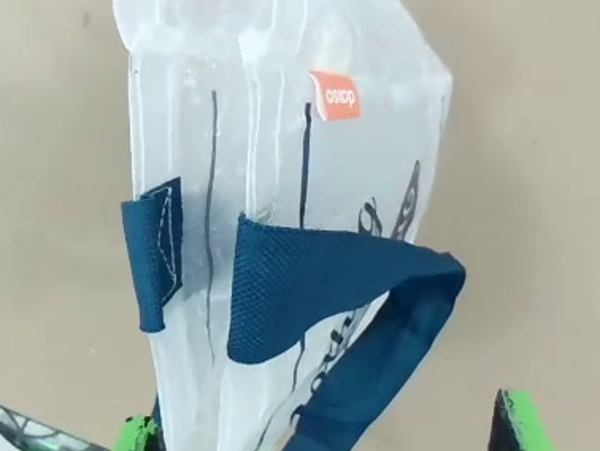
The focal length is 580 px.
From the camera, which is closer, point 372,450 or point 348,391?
point 348,391

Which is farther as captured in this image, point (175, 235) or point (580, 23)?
point (580, 23)

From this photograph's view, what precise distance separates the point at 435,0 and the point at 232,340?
1.040 ft

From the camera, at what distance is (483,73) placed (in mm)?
386

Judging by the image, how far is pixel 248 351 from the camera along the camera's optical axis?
15.5 cm

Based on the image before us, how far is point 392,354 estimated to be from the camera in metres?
0.31

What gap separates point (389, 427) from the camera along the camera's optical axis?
46.9 cm

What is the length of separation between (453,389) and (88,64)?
39.9 cm

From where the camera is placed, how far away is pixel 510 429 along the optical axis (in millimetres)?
115

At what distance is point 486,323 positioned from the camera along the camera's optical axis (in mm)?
432

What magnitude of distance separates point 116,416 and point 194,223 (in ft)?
1.43

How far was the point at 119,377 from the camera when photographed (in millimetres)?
504

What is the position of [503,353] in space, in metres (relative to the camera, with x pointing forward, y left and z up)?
(0.435, -0.165, -0.100)

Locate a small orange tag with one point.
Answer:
[337, 96]

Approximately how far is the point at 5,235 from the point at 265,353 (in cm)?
42.0

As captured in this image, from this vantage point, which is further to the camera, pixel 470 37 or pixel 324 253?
pixel 470 37

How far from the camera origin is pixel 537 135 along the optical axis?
0.39m

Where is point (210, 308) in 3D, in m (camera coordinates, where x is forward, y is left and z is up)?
(0.162, 0.026, -0.024)
